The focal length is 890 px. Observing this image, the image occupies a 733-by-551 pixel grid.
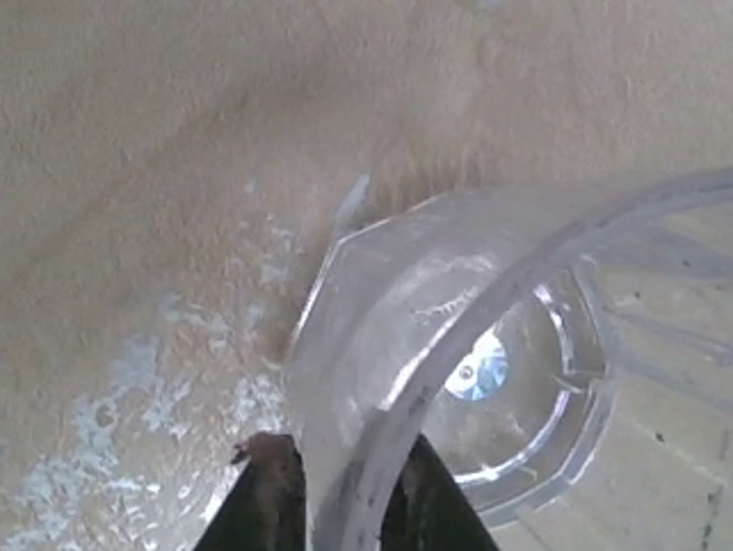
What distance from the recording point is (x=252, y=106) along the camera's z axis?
156 mm

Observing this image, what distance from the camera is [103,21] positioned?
0.486 feet

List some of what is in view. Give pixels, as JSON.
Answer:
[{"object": "clear cup", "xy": [645, 403]}]

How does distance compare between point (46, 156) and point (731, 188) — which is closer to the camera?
point (46, 156)

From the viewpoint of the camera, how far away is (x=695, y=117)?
0.179m

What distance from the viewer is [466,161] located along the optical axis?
0.550 ft

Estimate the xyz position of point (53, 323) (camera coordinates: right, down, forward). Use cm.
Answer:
(-5.5, 0.8, 15.5)

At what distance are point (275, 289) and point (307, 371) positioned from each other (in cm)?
1.6

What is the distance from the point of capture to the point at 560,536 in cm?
18.8

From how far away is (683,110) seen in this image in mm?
178

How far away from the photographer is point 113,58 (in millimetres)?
150

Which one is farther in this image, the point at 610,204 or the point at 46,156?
the point at 610,204

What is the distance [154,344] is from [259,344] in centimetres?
1.9

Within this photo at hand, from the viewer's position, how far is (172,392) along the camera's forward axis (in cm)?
16.2

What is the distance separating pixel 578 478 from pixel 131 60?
0.395ft

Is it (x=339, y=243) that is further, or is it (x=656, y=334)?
(x=656, y=334)

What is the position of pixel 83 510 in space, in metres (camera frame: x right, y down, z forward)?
(-0.050, 0.041, 0.162)

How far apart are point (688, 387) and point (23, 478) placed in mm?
130
